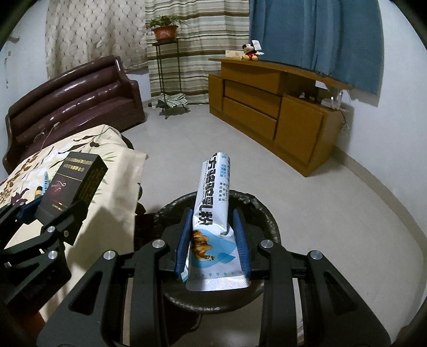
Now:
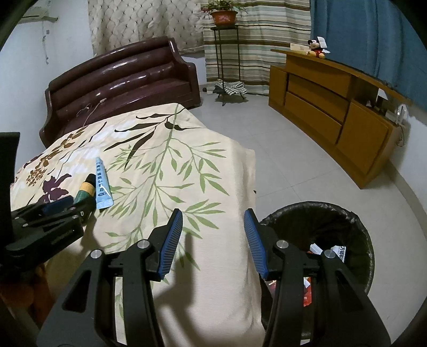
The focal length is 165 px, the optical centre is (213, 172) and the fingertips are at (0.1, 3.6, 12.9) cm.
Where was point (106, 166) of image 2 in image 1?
[49, 179]
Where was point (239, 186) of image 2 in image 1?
[117, 179]
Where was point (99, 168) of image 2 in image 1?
[46, 180]
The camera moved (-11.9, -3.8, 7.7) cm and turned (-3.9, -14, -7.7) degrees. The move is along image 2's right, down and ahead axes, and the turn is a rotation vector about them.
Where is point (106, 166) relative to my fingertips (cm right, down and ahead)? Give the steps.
Same point in image 1: (49, 179)
Lens distortion: too large to triangulate
Depth ≈ 22.2 cm
Right of the camera ≈ -17.1 cm
Down from the camera ≈ -0.9 cm
Offset = (right, down, depth) − fingertips = (-17.1, -0.9, 22.2) − (0.1, 3.6, 12.9) = (-17.2, -4.5, 9.3) cm
Would closing now pinch that exact spot? no
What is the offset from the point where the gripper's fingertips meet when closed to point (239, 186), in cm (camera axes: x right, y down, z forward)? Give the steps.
Same point in image 1: (117, 179)
Lens distortion: too large to triangulate
Depth ≈ 18.2 cm
Right of the camera = (x − centre x) × depth ÷ focal length = (239 − 213) × 18.2 ÷ 165 = 2.9 cm
Down from the camera = (y − centre y) × depth ÷ focal length = (186 − 172) × 18.2 ÷ 165 = 1.5 cm
Offset = (right, down, depth) − fingertips = (2.9, 1.5, 18.2) − (0.1, 3.6, 12.9) = (2.8, -2.1, 5.3) cm
Would closing now pinch that exact spot? no
